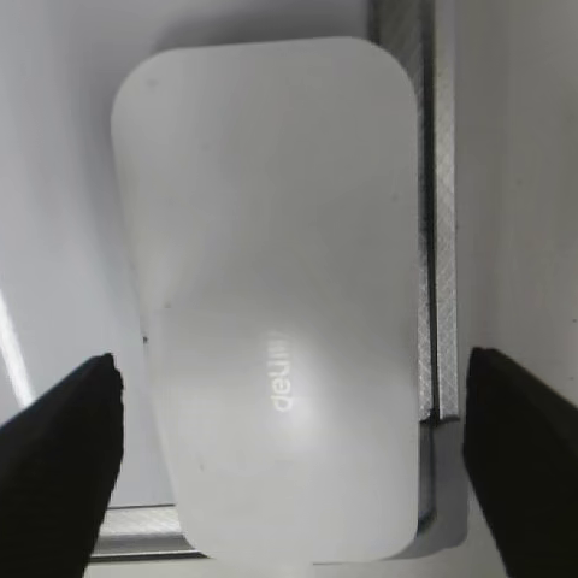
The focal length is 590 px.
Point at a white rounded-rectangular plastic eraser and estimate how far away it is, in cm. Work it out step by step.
Position in the image: (271, 302)
Endpoints: (146, 316), (414, 295)
Span in pixels = sqrt((414 - 146)^2 + (316 - 295)^2) = 269 px
Physical span: about 6.3 cm
Depth = focal length * physical span / span in pixels = 590 * 6.3 / 269 = 13.8 cm
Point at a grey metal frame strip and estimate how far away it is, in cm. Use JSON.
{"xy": [429, 242], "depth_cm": 16.1}
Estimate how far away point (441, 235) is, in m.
0.16
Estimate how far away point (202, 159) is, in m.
0.13
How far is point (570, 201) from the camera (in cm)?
16.3
